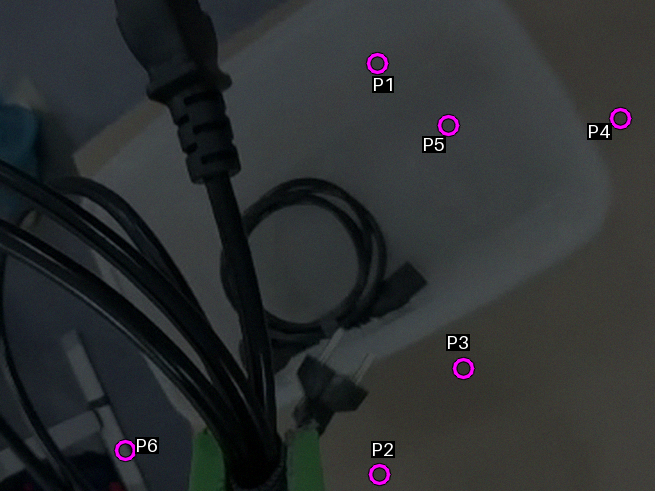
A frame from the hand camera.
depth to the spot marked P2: 0.52 m.
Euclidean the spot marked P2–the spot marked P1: 0.33 m.
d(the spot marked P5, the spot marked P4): 0.13 m.
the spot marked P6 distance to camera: 1.61 m.
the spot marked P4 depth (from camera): 0.45 m.
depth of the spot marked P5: 0.48 m.
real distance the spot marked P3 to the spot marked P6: 1.36 m.
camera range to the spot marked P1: 0.48 m.
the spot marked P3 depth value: 0.50 m.
